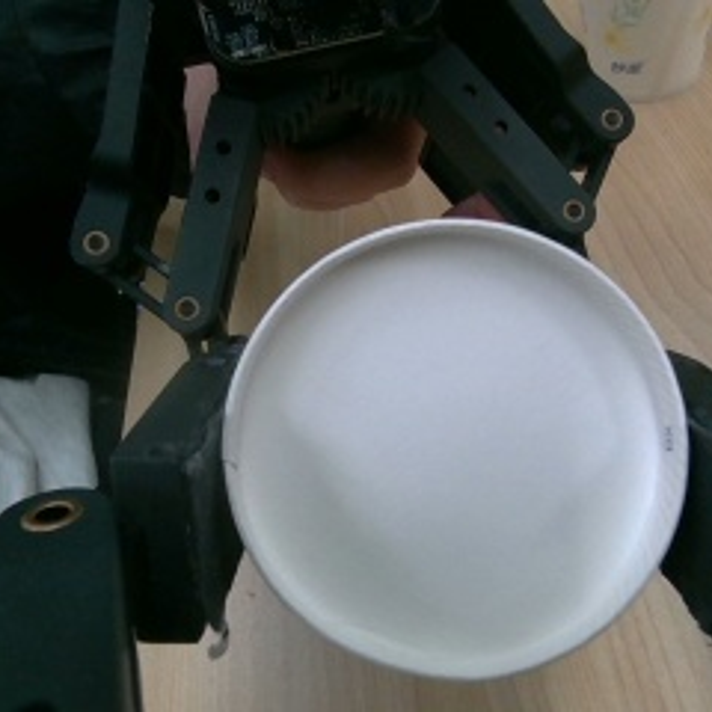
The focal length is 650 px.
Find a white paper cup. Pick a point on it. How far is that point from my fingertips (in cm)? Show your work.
Where the fingertips would meet: at (435, 393), depth ≈ 11.2 cm
White paper cup: at (458, 425), depth ≈ 7.9 cm
Ahead = object depth - fingertip depth = 7.9 - 11.2 = -3.3 cm
Right of the fingertips ≈ 0.0 cm
Down from the fingertips ≈ 0.2 cm
Straight-line distance = √(ahead² + right² + down²) = √((-3.3)² + 0.0² + 0.2²) = 3.3 cm
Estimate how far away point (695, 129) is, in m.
0.30
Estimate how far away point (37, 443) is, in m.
0.31
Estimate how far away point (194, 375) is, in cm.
8.9
